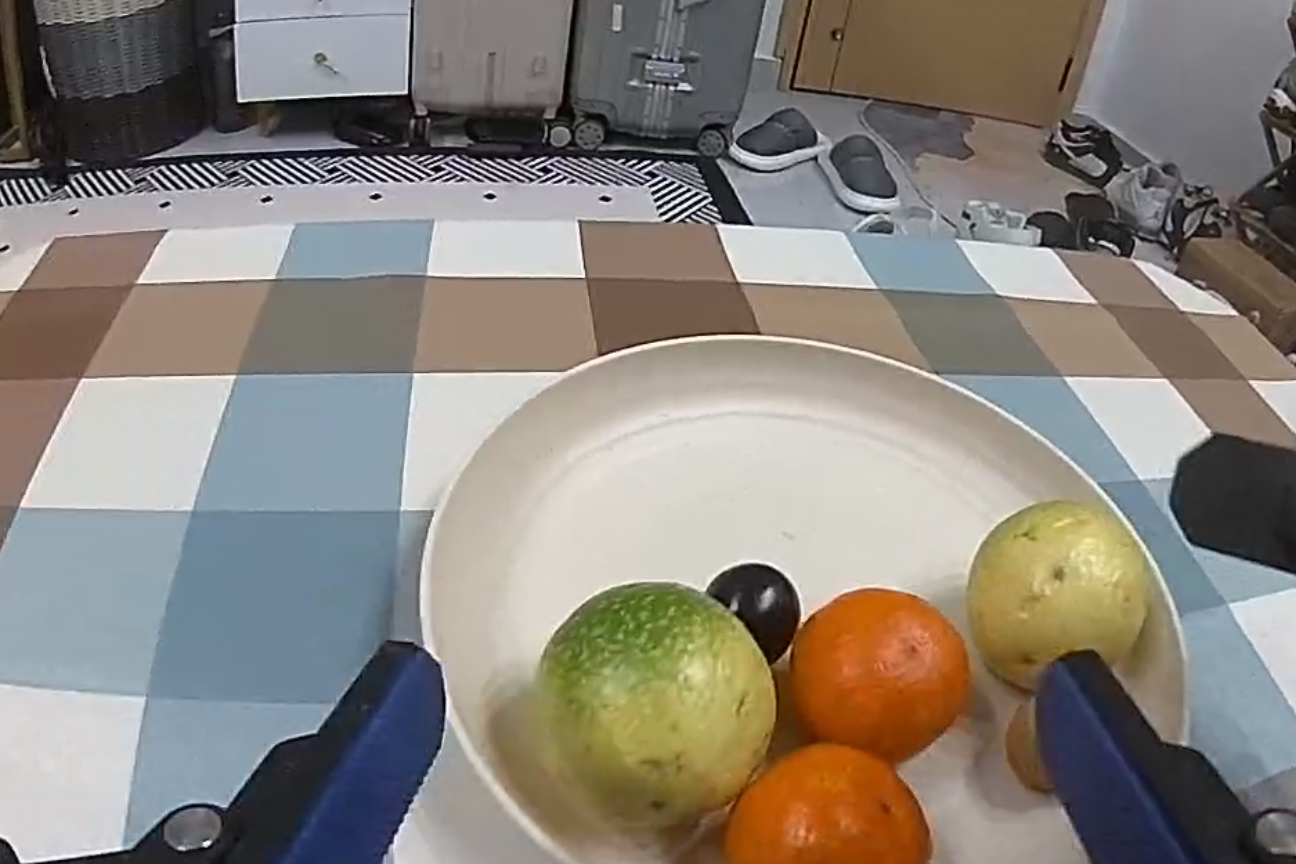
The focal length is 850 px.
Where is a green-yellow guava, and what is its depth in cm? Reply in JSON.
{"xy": [656, 707], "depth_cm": 15.8}
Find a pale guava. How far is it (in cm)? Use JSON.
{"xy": [1057, 589], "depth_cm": 20.9}
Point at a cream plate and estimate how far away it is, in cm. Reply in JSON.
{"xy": [625, 441], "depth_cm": 27.5}
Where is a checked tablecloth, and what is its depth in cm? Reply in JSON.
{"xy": [72, 455], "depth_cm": 23.1}
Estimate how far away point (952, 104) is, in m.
2.46
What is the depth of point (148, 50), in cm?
136.3
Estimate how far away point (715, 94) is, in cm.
177.3
